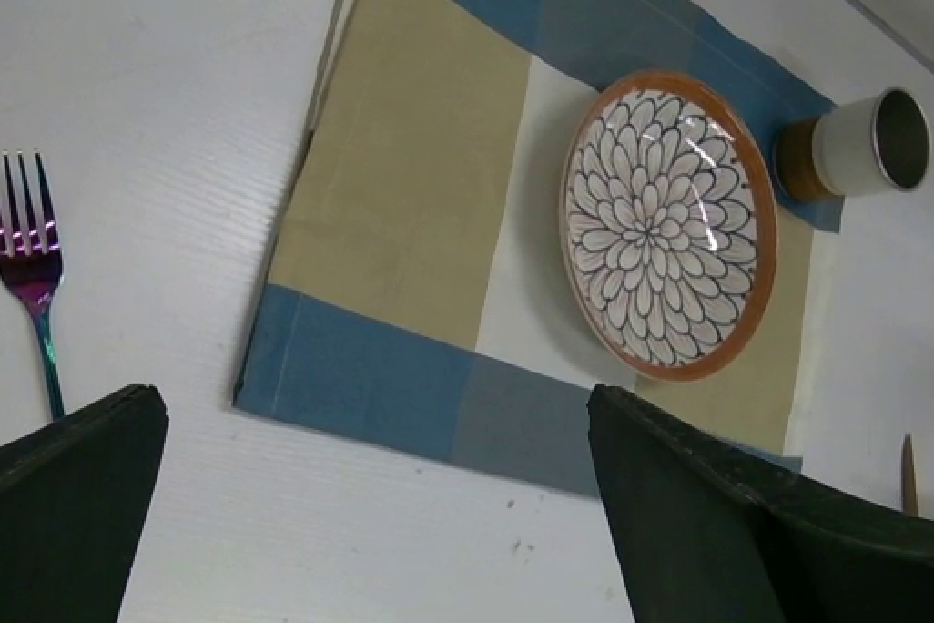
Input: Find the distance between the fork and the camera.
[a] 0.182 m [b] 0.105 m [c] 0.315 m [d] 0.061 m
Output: [c] 0.315 m
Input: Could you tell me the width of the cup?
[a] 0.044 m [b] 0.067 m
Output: [b] 0.067 m
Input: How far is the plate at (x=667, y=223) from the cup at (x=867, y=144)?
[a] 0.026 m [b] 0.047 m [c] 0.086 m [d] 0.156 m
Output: [d] 0.156 m
